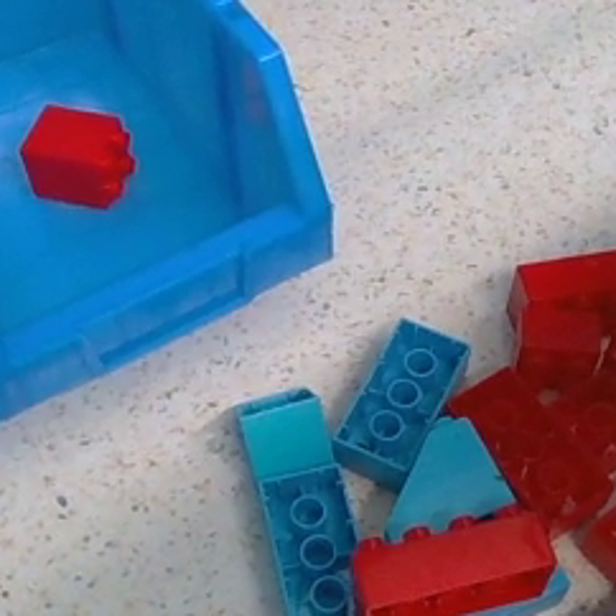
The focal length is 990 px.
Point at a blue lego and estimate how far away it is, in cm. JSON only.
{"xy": [418, 372], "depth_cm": 40.8}
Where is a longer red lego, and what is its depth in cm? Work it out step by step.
Pixel: (423, 579)
Edges: (355, 592), (551, 548)
Apparent span = √((551 − 355)² + (592 − 548)²) = 201 px
Physical span ≈ 6.4 cm
Depth = focal length × physical span / apparent span = 990 × 6.4 / 201 = 31.5 cm
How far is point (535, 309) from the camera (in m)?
0.401
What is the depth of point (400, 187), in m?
0.483
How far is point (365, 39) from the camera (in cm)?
54.5
